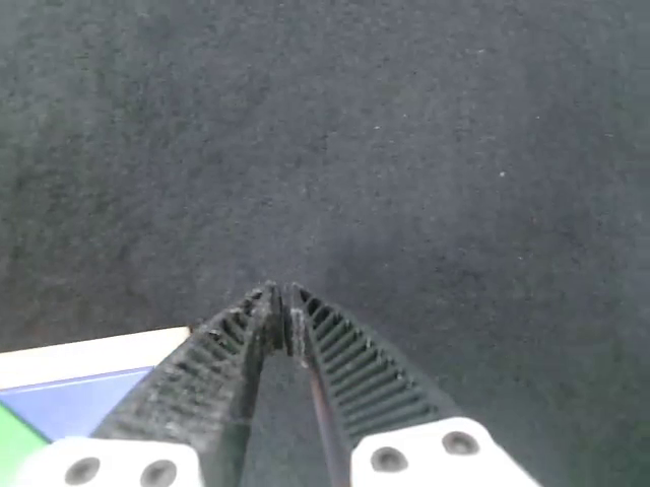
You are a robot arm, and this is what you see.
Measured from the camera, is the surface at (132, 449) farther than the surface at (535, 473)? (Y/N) N
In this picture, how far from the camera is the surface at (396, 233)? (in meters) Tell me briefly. Close to 0.163 m.
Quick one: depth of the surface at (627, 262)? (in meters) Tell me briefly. Around 0.166 m.
